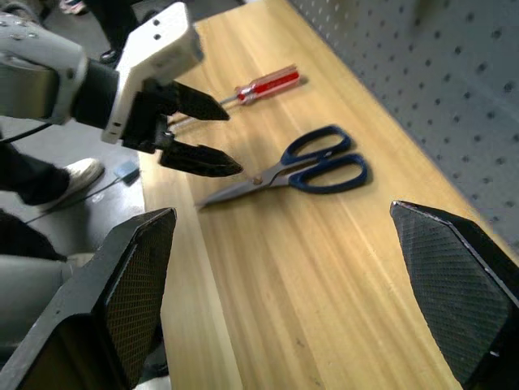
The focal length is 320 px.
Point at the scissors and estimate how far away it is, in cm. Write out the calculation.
Location: (314, 162)
Opposite edges: (204, 199), (352, 153)
Apparent size = sqrt((352 - 204)^2 + (199 - 153)^2) = 155 px
True size ≈ 16.0 cm
Distance from the camera = focal length * true size / apparent size = 320 * 16.0 / 155 = 33.0 cm
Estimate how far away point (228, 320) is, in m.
0.268
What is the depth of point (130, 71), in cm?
23.3
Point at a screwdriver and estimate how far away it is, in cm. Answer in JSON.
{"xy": [284, 79], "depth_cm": 40.9}
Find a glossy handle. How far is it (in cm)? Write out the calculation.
Location: (298, 179)
Opposite edges: (290, 184), (367, 168)
Apparent size = sqrt((367 - 290)^2 + (184 - 168)^2) = 79 px
True size ≈ 7.7 cm
Distance from the camera = focal length * true size / apparent size = 320 * 7.7 / 79 = 31.2 cm
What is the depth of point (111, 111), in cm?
25.3
